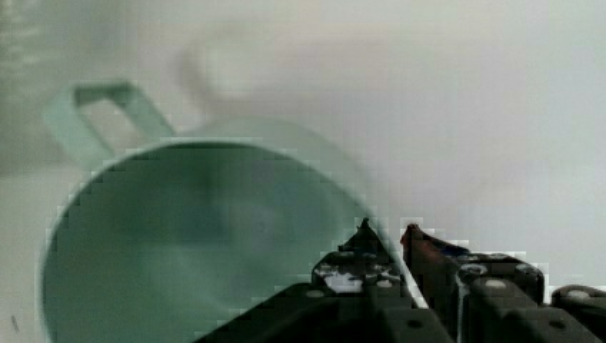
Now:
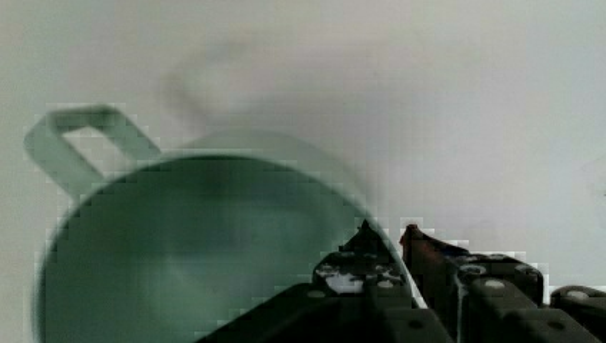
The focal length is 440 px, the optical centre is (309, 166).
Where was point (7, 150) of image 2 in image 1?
out of view
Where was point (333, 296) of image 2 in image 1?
on the gripper
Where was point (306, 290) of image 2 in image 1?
on the gripper
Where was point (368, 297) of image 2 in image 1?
on the gripper
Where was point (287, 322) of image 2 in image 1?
on the gripper
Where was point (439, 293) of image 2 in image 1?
on the gripper
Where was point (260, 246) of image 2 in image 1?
out of view
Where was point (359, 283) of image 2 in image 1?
on the gripper
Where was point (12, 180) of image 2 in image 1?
out of view
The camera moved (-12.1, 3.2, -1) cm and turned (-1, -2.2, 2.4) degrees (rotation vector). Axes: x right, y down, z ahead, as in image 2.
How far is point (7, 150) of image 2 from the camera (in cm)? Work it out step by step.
In image 1: out of view, so can't triangulate
Estimated depth: about 19.8 cm
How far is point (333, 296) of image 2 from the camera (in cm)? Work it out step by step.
In image 1: it moves with the camera, so can't triangulate
Estimated depth: about 11.0 cm
